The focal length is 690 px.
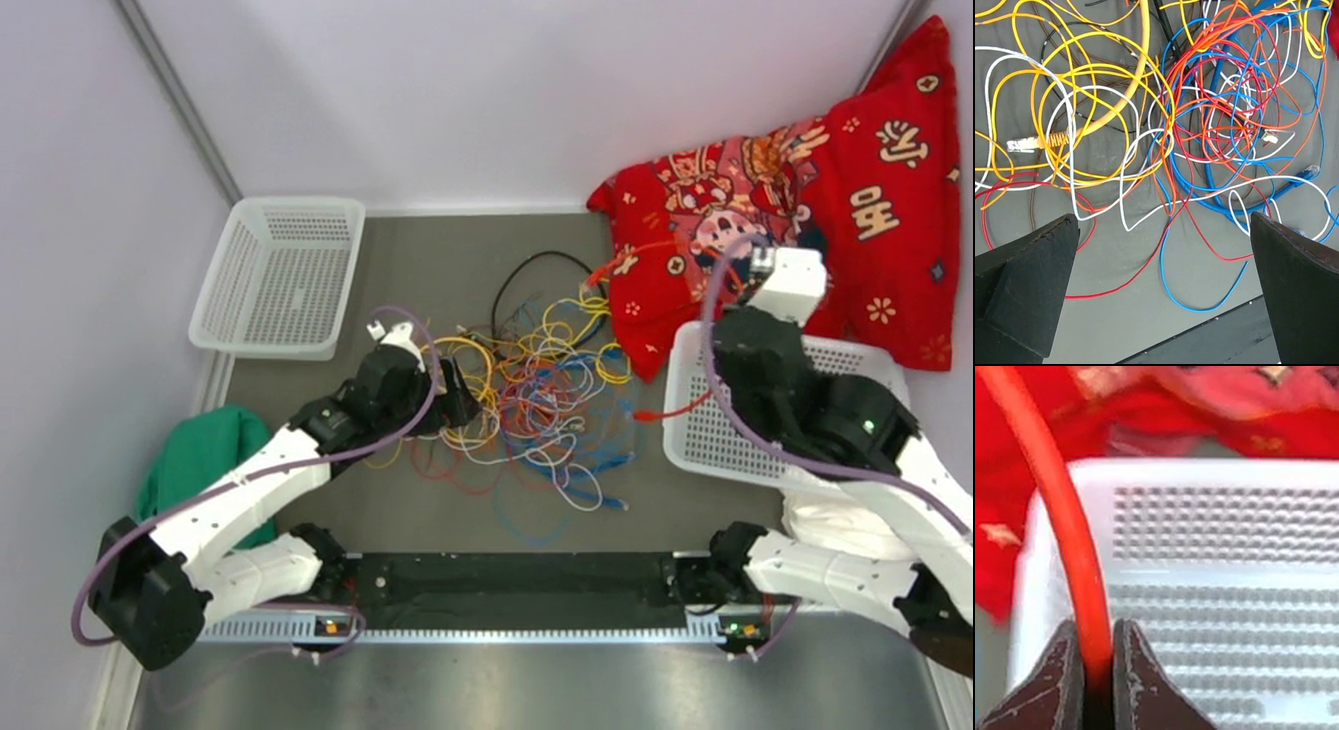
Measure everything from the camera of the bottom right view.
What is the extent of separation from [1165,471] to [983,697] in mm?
196

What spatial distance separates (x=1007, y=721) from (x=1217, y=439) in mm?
472

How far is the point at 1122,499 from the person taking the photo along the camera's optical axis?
434mm

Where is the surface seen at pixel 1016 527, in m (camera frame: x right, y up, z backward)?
(-0.099, 0.014, -0.482)

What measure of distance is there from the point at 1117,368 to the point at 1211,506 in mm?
126

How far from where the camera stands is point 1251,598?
0.50 metres

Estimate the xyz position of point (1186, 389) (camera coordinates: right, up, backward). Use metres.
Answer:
(0.020, 0.113, -0.495)

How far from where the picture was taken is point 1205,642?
486mm

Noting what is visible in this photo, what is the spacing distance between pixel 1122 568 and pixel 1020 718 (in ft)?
1.33

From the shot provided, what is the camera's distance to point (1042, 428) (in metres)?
0.11

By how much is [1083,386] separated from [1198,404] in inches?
3.29

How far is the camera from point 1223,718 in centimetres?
46.8

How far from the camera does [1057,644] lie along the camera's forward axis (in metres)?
0.13

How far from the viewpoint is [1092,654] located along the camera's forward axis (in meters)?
0.12

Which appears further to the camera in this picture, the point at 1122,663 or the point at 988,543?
the point at 988,543

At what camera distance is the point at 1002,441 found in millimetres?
474

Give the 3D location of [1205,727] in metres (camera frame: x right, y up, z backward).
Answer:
(0.006, -0.023, -0.091)

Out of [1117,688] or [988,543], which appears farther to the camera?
[988,543]

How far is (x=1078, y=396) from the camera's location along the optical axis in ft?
1.58

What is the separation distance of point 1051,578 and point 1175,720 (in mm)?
312
